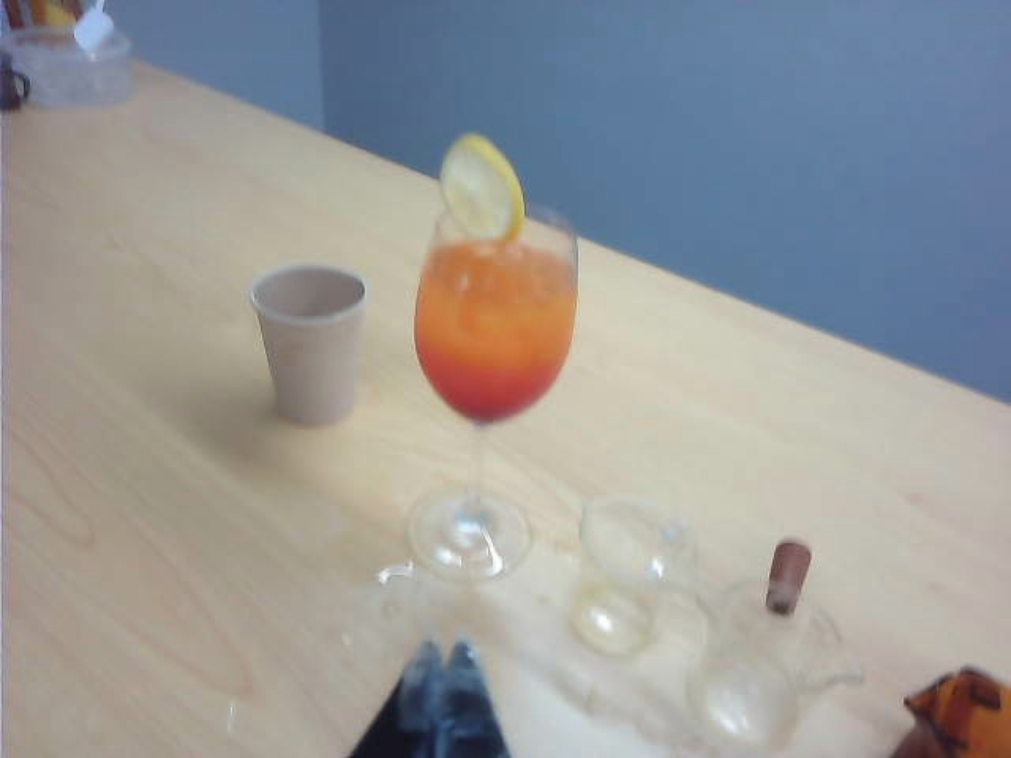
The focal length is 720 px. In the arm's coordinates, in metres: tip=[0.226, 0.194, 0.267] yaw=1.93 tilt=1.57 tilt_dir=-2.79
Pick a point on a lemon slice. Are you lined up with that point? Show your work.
Lemon slice: at (482, 193)
Where the gripper would land, going straight down: below the image
Error right in the image ~ -0.008 m
Error up in the image ~ 0.270 m
Image right, in the arm's axes = (cos(yaw), sin(yaw)) = (cos(1.93), sin(1.93)) = (-0.352, 0.936)
Image up, in the arm's axes = (-sin(yaw), cos(yaw)) = (-0.936, -0.352)
Move = error right * image right + error up * image up = -0.008 * (-0.352, 0.936) + 0.270 * (-0.936, -0.352) = (-0.250, -0.103) m
New position = tip + move = (0.226, 0.194) + (-0.250, -0.103) = (-0.024, 0.091) m
Length of the move = sqrt((-0.250)**2 + (-0.103)**2) = 0.270 m
Lined up (within 0.02 m)? 0.270 >= 0.02, so no
